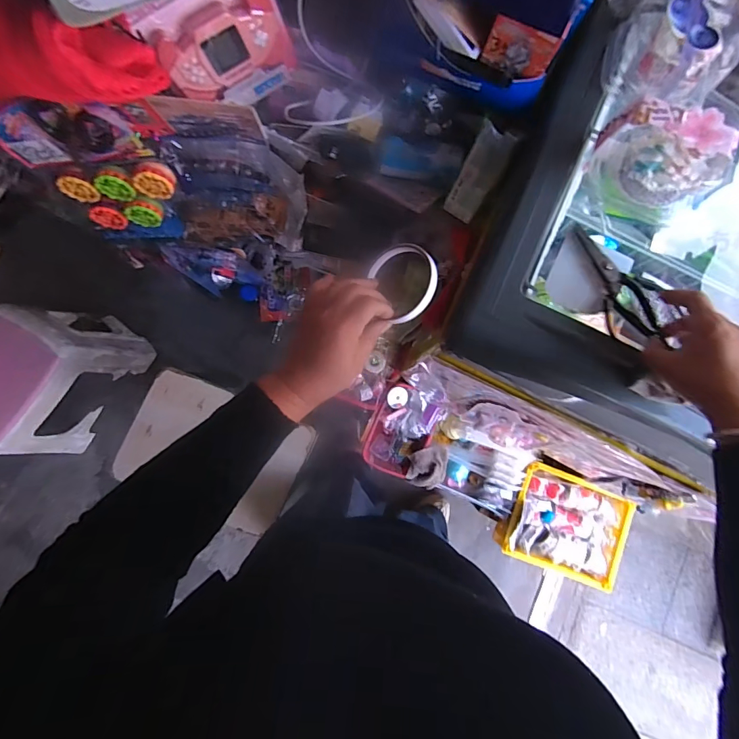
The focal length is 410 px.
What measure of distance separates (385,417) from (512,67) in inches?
28.92

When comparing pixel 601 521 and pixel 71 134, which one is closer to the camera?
pixel 71 134

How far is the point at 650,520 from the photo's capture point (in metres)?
1.328

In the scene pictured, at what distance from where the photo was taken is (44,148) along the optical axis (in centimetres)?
46.5

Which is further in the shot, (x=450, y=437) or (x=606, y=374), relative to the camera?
(x=450, y=437)

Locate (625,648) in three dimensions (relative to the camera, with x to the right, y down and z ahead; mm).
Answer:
(803, 865, 1290)

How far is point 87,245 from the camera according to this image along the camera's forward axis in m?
1.423

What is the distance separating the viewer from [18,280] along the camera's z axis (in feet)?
4.386

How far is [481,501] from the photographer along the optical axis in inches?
40.21

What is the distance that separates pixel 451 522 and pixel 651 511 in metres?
0.700

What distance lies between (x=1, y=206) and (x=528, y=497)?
64.42 inches

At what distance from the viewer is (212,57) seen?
0.477 metres

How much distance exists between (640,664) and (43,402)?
1.793 m

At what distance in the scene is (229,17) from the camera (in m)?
0.449

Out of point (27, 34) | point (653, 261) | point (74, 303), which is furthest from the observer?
point (74, 303)

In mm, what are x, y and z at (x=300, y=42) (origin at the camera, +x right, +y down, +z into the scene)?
(-91, -441, 537)

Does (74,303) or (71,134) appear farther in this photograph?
(74,303)

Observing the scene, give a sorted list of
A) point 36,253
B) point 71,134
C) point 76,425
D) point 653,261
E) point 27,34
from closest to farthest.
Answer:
1. point 27,34
2. point 71,134
3. point 653,261
4. point 76,425
5. point 36,253

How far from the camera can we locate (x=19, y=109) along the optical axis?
41.1cm

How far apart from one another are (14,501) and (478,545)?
130.0cm

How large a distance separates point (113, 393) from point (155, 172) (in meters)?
0.893

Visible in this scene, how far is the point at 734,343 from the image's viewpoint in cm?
33.8

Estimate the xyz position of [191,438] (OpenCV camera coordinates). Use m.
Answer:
(-0.156, 0.060, 0.386)
